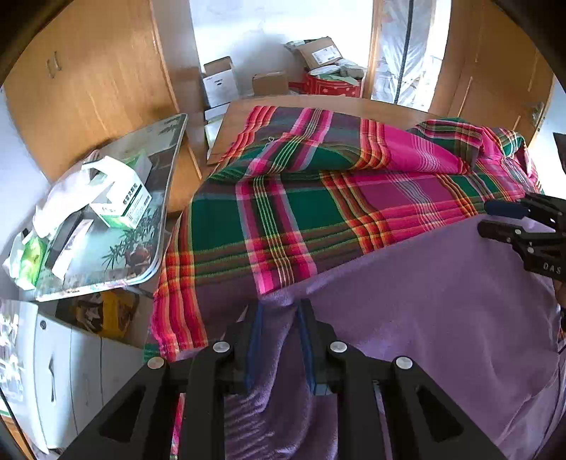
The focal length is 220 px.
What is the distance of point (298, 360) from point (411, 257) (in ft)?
0.34

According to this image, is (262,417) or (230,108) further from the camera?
(230,108)

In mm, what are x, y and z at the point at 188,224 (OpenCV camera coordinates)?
(-65, -17, 142)

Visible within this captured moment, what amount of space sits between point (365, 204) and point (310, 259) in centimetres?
7.2

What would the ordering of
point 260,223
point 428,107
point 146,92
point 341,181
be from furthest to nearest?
1. point 428,107
2. point 146,92
3. point 341,181
4. point 260,223

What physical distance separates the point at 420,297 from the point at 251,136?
222 millimetres

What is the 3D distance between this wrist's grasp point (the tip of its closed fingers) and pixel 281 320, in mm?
16

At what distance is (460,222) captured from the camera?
0.511 ft

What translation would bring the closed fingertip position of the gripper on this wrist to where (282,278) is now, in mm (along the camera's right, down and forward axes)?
(1, -16, 3)

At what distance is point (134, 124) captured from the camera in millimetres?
548

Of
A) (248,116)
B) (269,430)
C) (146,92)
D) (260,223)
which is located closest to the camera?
(269,430)

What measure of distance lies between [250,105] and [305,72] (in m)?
0.90

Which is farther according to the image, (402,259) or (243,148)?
(243,148)

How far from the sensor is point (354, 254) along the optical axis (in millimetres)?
146

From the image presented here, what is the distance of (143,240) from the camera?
315 millimetres

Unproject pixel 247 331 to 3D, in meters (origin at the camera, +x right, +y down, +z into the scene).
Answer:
(-0.014, 0.035, 0.086)

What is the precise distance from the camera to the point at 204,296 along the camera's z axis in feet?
0.42

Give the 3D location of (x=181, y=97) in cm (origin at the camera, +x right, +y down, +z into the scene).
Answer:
(-36.7, -55.8, 59.8)

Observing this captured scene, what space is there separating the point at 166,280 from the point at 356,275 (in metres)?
0.12

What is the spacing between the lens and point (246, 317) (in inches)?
3.79

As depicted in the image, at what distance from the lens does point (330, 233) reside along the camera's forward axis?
0.506 feet

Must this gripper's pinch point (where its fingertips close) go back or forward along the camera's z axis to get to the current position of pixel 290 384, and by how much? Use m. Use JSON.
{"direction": "back", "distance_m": 0.033}

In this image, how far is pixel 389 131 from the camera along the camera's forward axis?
21.6cm

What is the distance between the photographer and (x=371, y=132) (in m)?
0.21

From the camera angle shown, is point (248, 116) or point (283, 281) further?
point (248, 116)

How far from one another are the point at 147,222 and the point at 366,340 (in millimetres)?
379

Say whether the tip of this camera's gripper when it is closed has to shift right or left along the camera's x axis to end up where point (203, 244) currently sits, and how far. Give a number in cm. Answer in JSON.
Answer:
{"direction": "left", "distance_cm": 5.2}
